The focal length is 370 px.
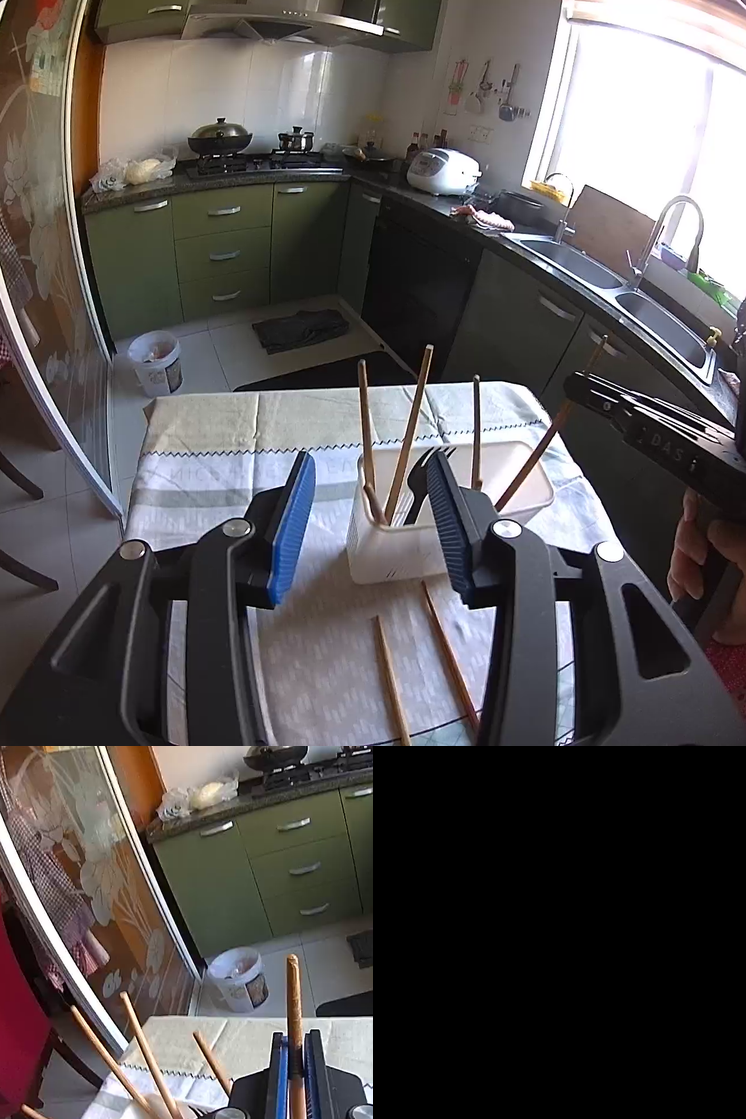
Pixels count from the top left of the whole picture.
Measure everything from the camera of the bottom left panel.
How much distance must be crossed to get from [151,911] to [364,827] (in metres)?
1.005

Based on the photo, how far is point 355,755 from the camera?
5.007 feet

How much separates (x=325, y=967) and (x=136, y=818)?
111.3 cm

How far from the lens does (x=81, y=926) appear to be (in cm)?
108.2

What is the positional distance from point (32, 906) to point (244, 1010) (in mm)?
1049

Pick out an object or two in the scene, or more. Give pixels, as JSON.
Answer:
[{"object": "single chopstick", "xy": [293, 993]}]

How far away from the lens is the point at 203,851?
5.398 ft

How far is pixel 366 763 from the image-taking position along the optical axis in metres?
1.450

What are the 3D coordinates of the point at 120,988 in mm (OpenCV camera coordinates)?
(-220, 174, 1182)

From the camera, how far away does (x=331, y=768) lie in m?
1.546

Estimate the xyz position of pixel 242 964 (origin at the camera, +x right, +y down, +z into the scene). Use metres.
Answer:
(0.251, 0.146, 1.657)

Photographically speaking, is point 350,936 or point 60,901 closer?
point 60,901

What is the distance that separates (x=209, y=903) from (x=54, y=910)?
37.01 inches

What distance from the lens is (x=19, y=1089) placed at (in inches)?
40.66

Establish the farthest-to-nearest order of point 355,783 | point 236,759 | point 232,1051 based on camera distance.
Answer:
point 236,759 → point 355,783 → point 232,1051

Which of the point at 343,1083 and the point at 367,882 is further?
the point at 367,882

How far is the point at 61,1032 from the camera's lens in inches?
83.05

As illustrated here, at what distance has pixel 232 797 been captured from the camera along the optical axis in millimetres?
1715
